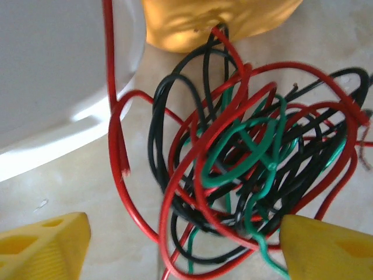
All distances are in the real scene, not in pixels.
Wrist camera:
how far away is the point at (103, 14) from the point at (16, 216)
Answer:
153 millimetres.
camera to the point at (16, 216) distance pls
Answer:
135 millimetres.
Say the depth of the point at (12, 122).
Answer:
148 millimetres.
Assess if the point at (367, 177) is at a larger distance from the camera than the point at (348, 57). Return a boolean.
Answer:
False
i need the depth for the point at (103, 14)
Answer:
175 millimetres.
what is distance of the point at (173, 98) to the camera
Answer:
168 millimetres.
